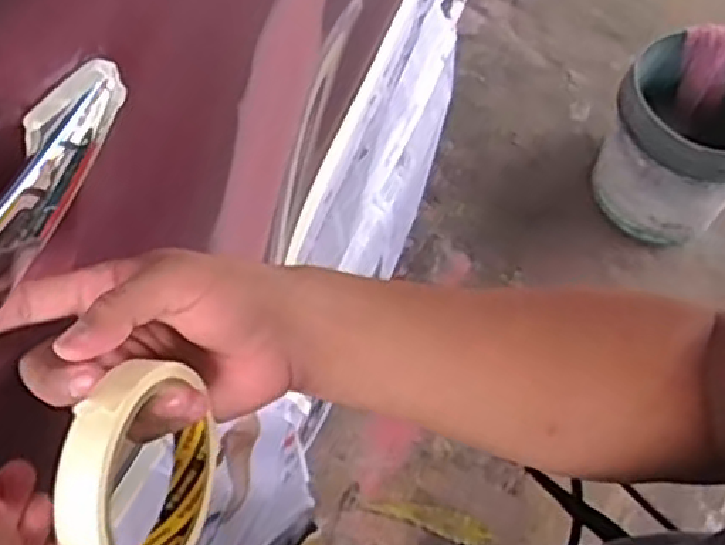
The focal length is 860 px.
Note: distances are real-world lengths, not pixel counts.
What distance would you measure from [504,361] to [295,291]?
4.29 inches

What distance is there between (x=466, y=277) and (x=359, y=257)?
1.818 feet

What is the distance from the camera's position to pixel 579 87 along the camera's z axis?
85.84 inches

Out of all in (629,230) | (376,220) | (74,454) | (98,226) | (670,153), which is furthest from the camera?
(629,230)

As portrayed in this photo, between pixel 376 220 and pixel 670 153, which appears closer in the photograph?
pixel 376 220

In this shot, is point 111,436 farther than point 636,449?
No

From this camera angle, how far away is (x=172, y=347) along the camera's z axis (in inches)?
16.10

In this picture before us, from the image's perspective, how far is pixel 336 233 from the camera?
126.6 cm

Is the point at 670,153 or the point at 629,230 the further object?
the point at 629,230

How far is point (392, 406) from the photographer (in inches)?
17.09

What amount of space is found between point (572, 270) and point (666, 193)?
242 millimetres

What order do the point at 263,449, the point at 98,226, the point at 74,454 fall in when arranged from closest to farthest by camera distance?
the point at 74,454 < the point at 98,226 < the point at 263,449

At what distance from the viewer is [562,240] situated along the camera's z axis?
189.8 cm

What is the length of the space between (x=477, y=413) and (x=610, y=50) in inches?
78.93

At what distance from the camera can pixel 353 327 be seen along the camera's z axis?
41.9 centimetres

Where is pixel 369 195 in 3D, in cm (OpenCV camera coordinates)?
(1.1, -12.4, 137.2)

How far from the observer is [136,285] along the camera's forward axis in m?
0.358

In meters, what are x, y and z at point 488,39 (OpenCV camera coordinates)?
(0.327, -0.606, 2.209)

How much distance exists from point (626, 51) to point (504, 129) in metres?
0.475

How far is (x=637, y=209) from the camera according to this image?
1842 mm

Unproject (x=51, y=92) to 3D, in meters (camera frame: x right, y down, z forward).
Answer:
(-0.152, -0.088, 0.408)

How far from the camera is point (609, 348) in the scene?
16.98 inches

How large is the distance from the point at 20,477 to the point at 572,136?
188.2 cm
